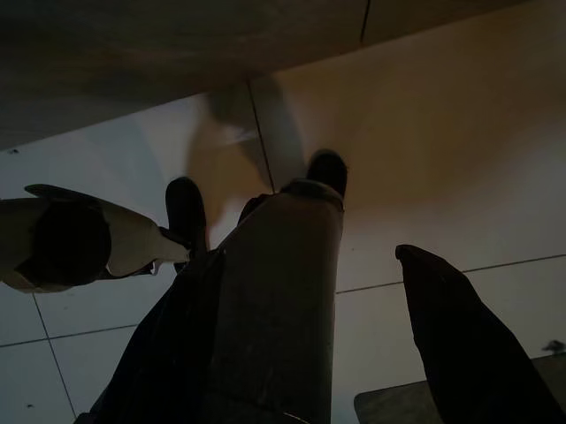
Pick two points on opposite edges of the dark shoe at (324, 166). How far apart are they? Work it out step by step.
Real size ≈ 6.6 cm
Opposite edges: (312, 160), (347, 179)
Apparent size = √((347 - 312)² + (179 - 160)²) = 40 px
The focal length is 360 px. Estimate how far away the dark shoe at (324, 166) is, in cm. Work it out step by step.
Depth = focal length · real size / apparent size = 360 · 6.6 / 40 = 59.4 cm
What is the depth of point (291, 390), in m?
0.109
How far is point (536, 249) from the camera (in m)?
0.580
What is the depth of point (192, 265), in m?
0.100
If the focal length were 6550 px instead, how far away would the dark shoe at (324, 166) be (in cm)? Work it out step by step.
Depth = focal length · real size / apparent size = 6550 · 6.6 / 40 = 1080.8 cm
